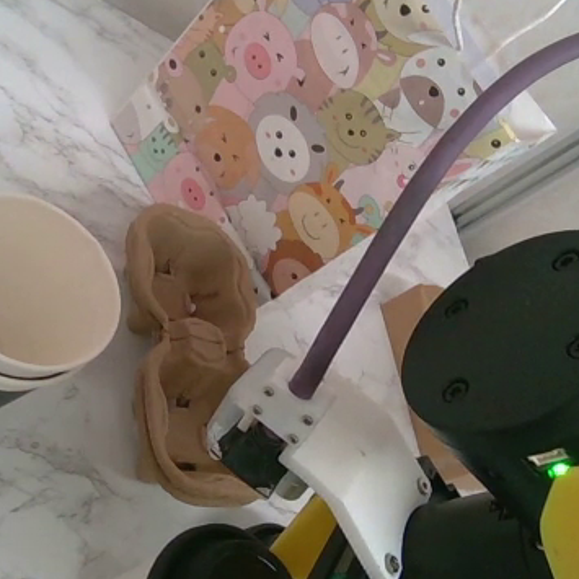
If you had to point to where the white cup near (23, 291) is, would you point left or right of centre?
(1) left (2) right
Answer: (1) left
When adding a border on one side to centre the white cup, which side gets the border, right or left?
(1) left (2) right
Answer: (1) left
